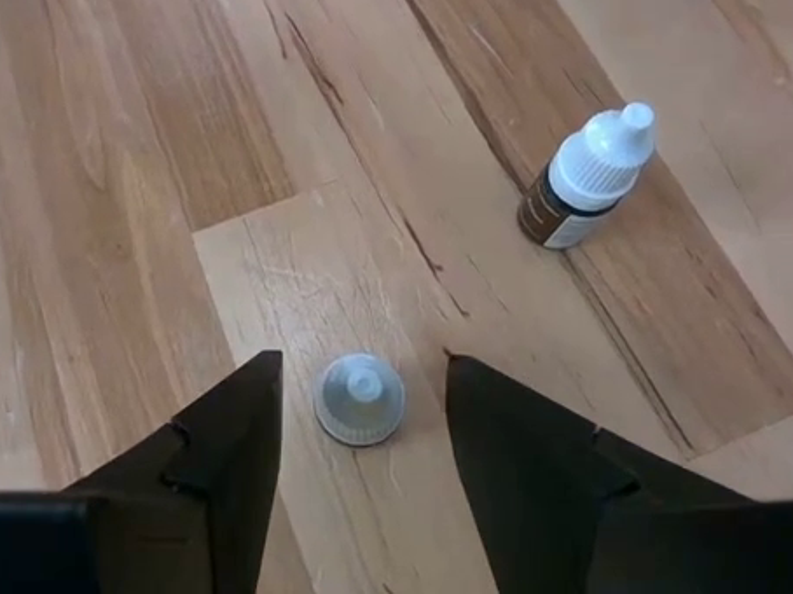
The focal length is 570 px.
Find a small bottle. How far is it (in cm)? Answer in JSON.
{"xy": [589, 175], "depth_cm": 12.1}
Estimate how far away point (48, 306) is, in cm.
15.1
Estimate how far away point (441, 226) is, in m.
0.155
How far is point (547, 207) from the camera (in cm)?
13.6
